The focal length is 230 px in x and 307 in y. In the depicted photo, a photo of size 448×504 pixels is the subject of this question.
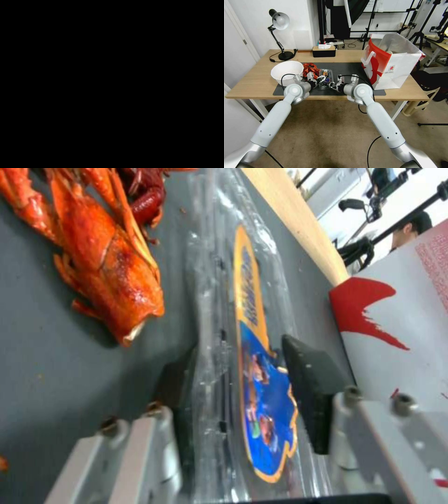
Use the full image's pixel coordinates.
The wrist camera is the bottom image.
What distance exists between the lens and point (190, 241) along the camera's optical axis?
0.175 metres

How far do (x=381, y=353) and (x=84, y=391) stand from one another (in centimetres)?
41.0

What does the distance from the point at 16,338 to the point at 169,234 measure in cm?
10.5

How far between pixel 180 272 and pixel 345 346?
0.362 meters

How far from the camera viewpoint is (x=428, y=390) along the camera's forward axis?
1.029 ft

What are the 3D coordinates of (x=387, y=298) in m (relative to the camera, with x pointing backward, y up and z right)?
(-0.366, 0.049, 0.267)

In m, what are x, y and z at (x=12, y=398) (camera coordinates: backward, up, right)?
(-0.075, -0.015, -0.070)

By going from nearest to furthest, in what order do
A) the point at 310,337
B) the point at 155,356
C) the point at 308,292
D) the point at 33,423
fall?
the point at 33,423 → the point at 155,356 → the point at 310,337 → the point at 308,292

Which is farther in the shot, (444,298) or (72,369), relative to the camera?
(444,298)

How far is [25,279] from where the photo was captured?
8.8cm

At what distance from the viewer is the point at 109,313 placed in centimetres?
9.4

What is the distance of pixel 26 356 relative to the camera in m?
0.081

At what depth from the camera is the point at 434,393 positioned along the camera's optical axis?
1.011ft

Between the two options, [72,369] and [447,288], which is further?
[447,288]

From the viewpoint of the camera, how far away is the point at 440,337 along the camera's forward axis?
30.8 centimetres

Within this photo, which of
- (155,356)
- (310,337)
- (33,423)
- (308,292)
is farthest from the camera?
(308,292)

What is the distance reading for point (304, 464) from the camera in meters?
0.187

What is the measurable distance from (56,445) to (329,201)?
340.2 cm

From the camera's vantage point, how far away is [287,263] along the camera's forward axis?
33.8 cm

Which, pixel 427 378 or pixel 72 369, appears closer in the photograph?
pixel 72 369

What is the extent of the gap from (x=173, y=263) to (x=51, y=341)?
0.277 ft

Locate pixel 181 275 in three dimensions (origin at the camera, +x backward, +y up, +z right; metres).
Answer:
(-0.156, 0.032, -0.029)

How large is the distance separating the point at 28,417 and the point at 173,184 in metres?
0.163
